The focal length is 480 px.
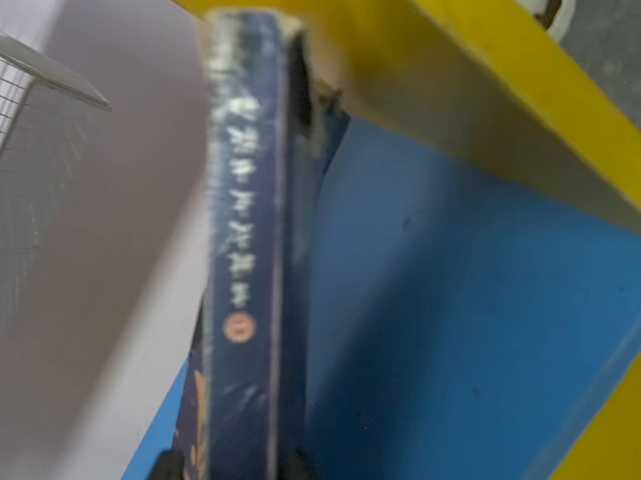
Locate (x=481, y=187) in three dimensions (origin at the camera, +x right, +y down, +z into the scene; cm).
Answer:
(6.2, -2.0, 20.5)

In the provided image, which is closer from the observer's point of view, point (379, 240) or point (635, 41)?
point (379, 240)

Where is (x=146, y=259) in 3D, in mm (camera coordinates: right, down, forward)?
(-188, 20, 490)

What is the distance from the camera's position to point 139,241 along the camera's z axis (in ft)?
1.571

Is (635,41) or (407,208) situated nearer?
(407,208)

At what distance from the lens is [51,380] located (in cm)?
49.1

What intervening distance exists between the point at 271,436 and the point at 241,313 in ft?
0.061

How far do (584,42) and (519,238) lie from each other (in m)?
0.241

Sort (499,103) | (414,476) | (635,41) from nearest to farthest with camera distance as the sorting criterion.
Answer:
1. (499,103)
2. (414,476)
3. (635,41)

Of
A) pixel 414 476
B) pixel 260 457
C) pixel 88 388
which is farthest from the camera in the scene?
pixel 88 388

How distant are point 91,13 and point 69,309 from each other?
280 mm

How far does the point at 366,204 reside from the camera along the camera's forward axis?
249mm

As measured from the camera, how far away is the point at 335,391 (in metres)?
0.225

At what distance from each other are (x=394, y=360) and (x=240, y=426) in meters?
0.143

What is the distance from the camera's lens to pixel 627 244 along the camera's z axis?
164 millimetres

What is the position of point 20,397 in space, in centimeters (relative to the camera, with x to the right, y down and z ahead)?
(-32.8, 16.3, 48.2)

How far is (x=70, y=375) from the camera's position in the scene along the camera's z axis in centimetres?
50.0

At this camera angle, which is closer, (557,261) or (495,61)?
(495,61)

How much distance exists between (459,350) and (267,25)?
15.1 centimetres

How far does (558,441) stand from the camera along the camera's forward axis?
0.533ft

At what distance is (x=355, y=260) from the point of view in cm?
24.2

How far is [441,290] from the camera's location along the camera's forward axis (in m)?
0.203
